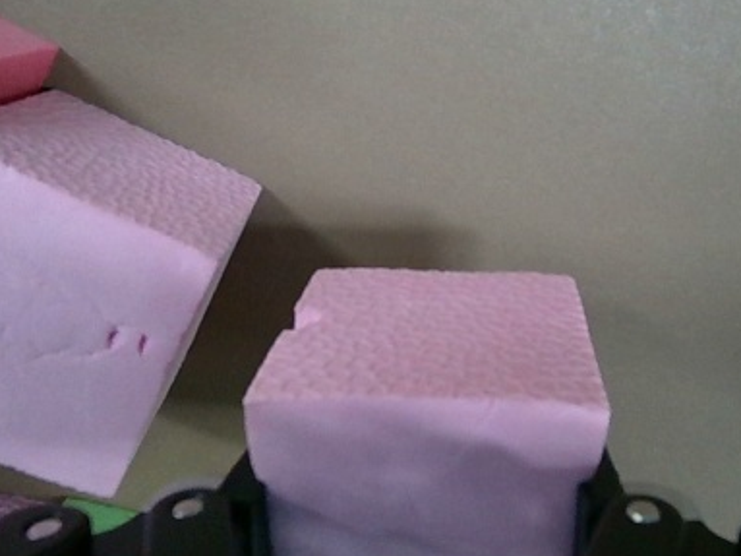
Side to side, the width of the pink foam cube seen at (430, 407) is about 58 mm.
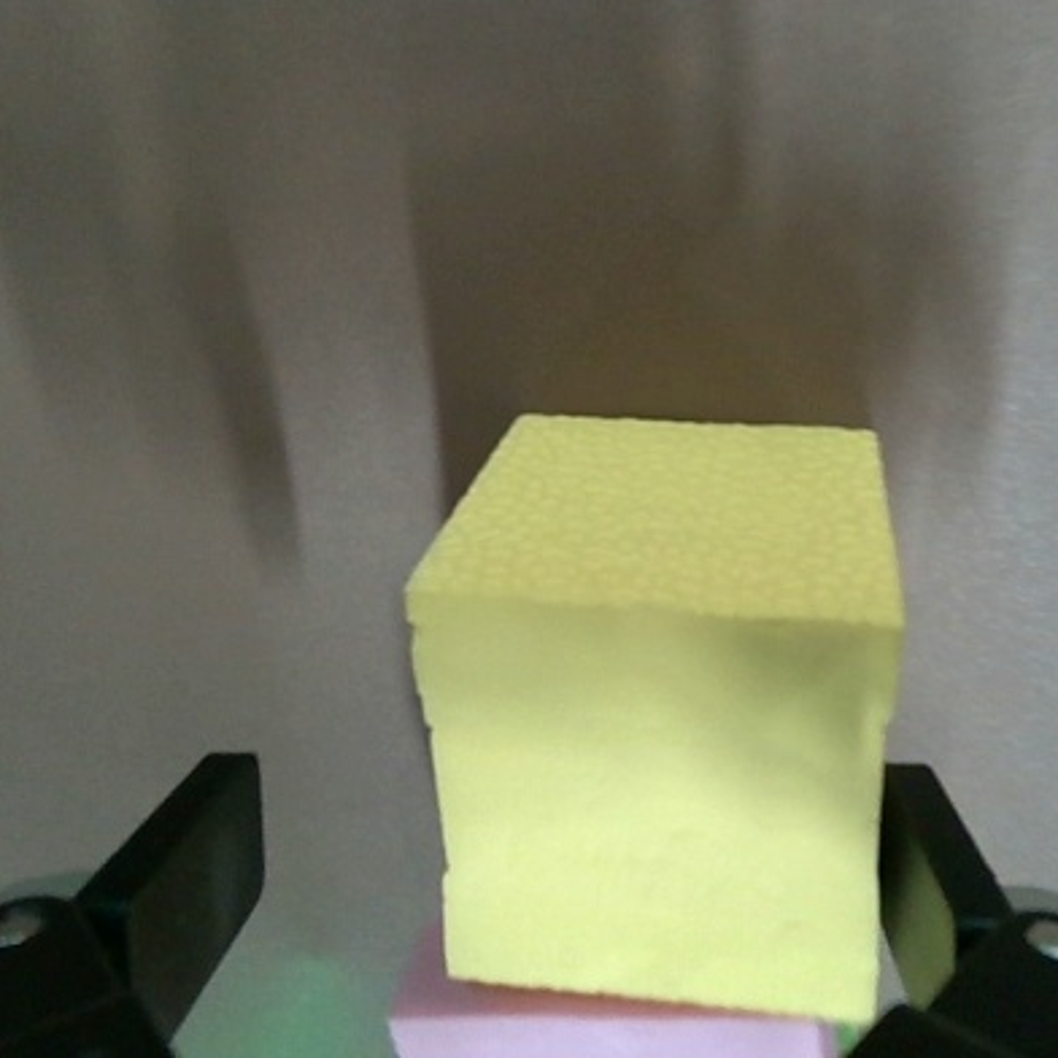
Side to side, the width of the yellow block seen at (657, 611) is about 55 mm.
